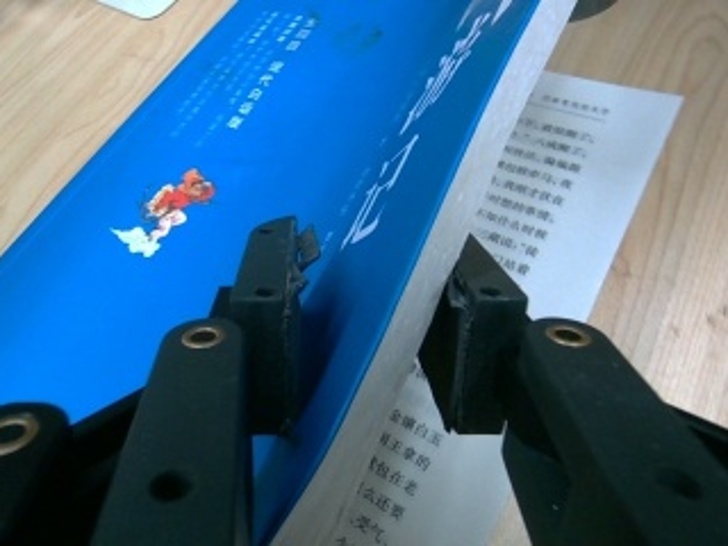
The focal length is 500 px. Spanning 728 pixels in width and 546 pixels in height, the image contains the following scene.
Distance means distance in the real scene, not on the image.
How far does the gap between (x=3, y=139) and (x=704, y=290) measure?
0.961 feet

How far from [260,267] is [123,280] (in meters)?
0.078

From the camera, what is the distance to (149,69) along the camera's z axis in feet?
0.770

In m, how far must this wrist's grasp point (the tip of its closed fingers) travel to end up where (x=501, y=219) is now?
0.082

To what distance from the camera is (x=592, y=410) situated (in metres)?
0.056

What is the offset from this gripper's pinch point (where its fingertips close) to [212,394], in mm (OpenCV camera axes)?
(-18, 12, -55)

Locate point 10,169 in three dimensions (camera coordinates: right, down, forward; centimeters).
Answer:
(-16.3, -4.8, 21.4)

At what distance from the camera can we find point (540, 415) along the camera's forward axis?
6.2 cm

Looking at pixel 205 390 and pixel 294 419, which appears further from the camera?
pixel 294 419

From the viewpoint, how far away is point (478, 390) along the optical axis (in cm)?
7.9

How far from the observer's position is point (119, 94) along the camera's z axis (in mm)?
229

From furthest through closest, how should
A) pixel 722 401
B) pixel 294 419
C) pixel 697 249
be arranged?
pixel 697 249, pixel 722 401, pixel 294 419

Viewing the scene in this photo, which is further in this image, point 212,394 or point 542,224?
point 542,224

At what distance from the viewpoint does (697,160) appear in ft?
0.586

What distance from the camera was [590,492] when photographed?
0.166ft

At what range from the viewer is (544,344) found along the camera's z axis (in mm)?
69

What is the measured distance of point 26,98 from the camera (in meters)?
0.236

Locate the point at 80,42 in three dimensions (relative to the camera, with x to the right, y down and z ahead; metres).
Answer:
(-0.152, -0.124, 0.252)

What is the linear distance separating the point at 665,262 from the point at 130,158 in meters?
0.179

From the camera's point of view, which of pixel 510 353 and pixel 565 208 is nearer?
pixel 510 353

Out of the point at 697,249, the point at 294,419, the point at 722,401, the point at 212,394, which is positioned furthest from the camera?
the point at 697,249

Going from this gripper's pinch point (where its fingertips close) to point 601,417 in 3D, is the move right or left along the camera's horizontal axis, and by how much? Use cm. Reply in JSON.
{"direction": "right", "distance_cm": 2.5}

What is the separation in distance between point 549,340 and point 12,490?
66 mm

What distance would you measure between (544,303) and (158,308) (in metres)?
0.117

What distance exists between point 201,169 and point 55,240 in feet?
0.176

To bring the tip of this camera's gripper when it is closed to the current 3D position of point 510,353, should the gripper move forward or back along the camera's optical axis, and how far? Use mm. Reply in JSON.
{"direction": "back", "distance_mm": 35}

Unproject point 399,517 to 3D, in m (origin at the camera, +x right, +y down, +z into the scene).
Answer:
(0.009, 0.067, 0.136)
